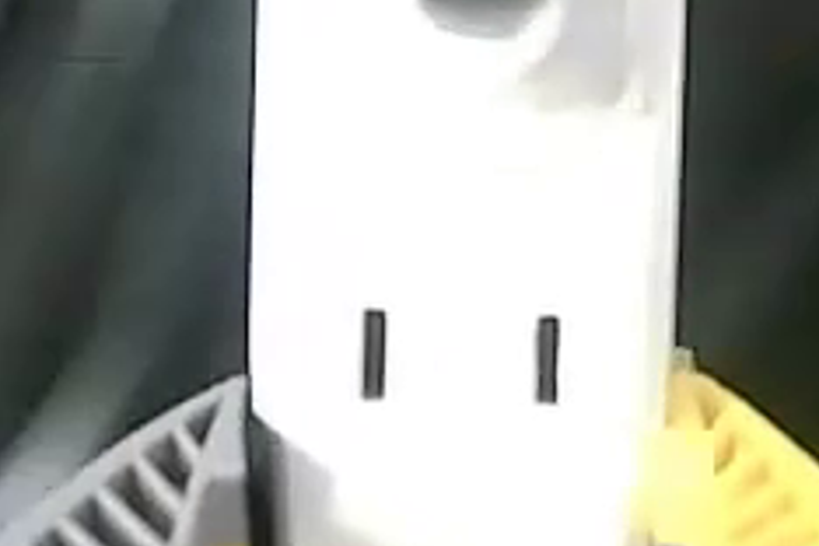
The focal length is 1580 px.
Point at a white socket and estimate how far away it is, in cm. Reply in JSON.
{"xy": [467, 211], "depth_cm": 11.9}
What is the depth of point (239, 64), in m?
0.182
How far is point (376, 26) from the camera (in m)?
0.118
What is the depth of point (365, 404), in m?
0.121
